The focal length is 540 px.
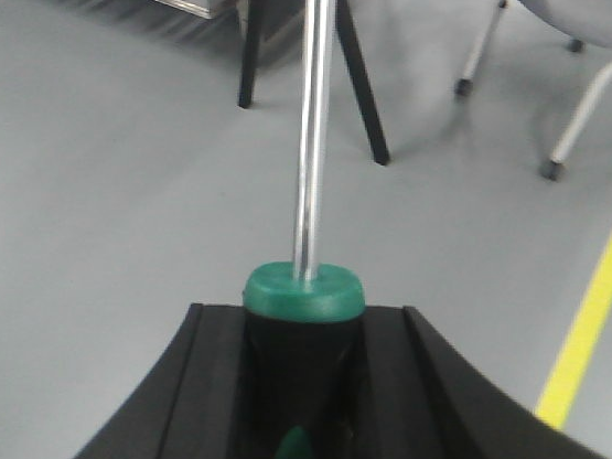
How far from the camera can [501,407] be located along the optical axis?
3.24 inches

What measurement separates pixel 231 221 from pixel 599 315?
0.970 metres

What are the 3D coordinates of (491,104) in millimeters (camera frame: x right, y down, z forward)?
(625, -424, 1836)

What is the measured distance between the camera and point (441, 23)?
7.057 ft

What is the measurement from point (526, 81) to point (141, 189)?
1.355 m

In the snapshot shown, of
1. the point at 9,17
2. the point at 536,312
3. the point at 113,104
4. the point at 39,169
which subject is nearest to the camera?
the point at 536,312

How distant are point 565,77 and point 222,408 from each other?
2126 millimetres

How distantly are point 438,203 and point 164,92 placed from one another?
1043mm

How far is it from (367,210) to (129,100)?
0.958m

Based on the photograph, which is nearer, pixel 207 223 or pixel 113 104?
pixel 207 223

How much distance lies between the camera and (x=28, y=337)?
4.427ft

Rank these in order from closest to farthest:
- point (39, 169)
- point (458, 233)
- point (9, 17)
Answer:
1. point (458, 233)
2. point (39, 169)
3. point (9, 17)

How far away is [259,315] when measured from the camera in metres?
0.102

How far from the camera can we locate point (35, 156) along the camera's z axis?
175.0 centimetres

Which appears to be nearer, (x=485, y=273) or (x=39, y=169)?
(x=485, y=273)

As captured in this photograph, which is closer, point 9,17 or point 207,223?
point 207,223

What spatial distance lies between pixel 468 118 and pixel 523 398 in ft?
3.072

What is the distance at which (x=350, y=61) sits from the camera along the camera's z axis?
1433 millimetres

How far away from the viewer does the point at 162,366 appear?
93 mm

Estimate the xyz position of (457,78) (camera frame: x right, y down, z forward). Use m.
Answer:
(0.536, -0.536, 1.926)

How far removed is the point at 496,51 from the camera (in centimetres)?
202.4

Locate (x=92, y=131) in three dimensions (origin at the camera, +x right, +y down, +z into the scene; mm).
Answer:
(-712, -326, 1814)

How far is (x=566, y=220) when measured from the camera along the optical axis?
152.1cm
